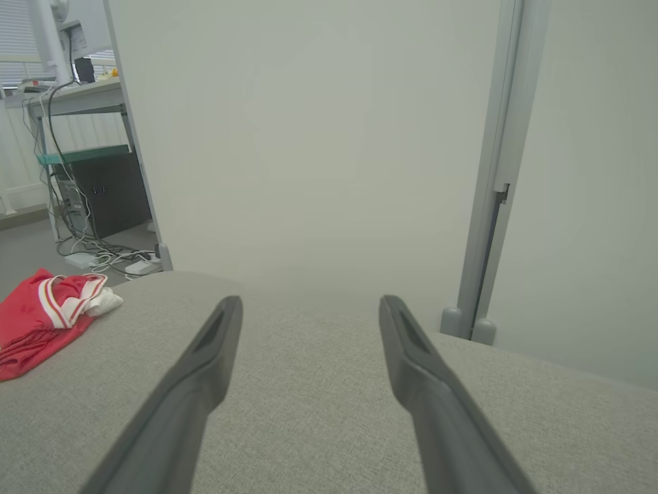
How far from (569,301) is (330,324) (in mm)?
439

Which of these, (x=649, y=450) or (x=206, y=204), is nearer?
(x=649, y=450)

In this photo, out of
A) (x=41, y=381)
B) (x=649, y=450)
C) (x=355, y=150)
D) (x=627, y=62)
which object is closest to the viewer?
(x=649, y=450)

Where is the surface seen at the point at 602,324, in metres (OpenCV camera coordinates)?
(0.460, 0.131, 0.580)

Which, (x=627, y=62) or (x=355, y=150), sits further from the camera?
(x=355, y=150)

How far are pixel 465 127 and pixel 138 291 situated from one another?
0.624m

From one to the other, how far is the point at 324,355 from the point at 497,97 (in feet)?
1.628

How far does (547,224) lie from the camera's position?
1.907ft

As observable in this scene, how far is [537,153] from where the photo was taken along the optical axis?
0.559m

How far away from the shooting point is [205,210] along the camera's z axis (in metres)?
1.000

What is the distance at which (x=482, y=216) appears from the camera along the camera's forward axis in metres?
0.642

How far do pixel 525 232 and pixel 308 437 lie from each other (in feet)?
1.700

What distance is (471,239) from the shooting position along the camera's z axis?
26.10 inches

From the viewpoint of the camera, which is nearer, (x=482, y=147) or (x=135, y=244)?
(x=482, y=147)

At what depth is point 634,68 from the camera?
0.475 metres

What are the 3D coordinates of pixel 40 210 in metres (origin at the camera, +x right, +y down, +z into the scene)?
(-2.114, -0.276, 2.307)

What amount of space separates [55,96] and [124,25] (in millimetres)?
609

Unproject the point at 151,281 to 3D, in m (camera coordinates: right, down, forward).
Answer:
(-0.326, 0.063, 0.591)

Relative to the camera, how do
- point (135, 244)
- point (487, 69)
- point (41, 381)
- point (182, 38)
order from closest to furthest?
point (41, 381)
point (487, 69)
point (182, 38)
point (135, 244)

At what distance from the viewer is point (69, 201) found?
180.7 cm

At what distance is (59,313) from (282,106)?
593 mm

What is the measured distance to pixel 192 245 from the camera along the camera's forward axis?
1087 mm

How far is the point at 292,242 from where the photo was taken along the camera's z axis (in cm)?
87.7
